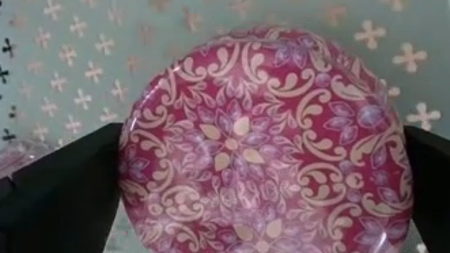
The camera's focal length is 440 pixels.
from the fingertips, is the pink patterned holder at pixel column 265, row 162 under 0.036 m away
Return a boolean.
True

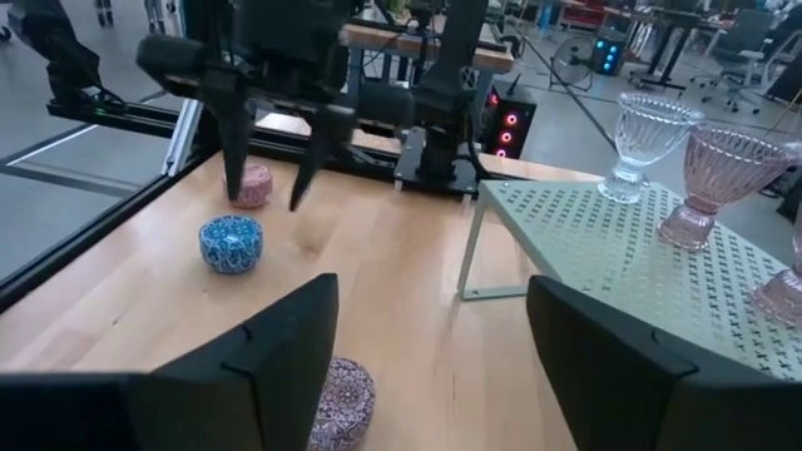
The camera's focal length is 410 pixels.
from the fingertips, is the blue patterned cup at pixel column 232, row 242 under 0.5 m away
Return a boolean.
True

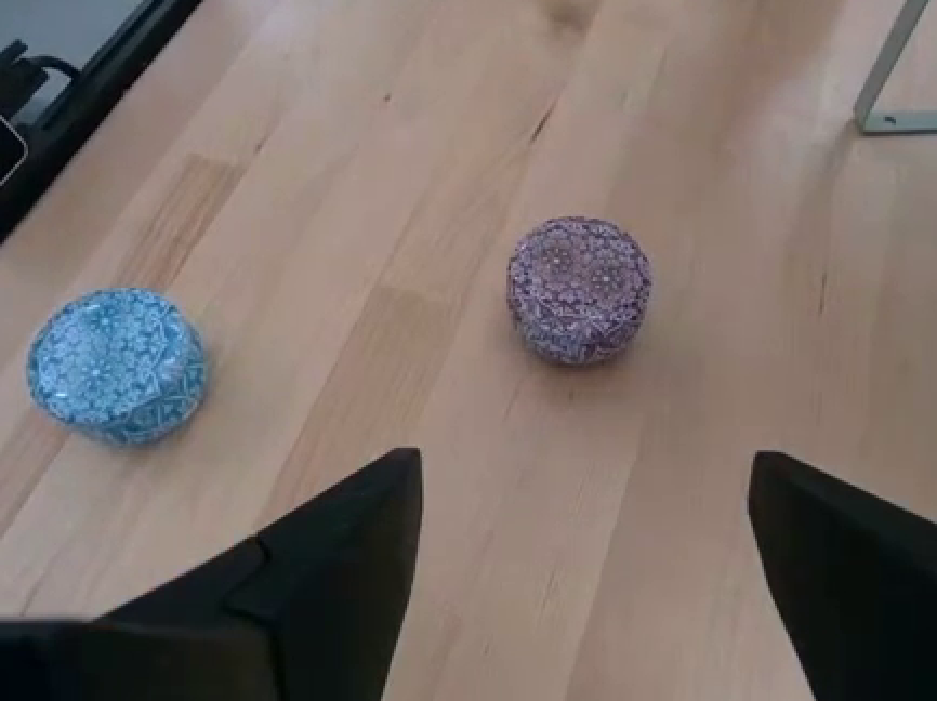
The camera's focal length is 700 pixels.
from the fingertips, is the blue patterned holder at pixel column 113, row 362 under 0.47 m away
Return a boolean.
True

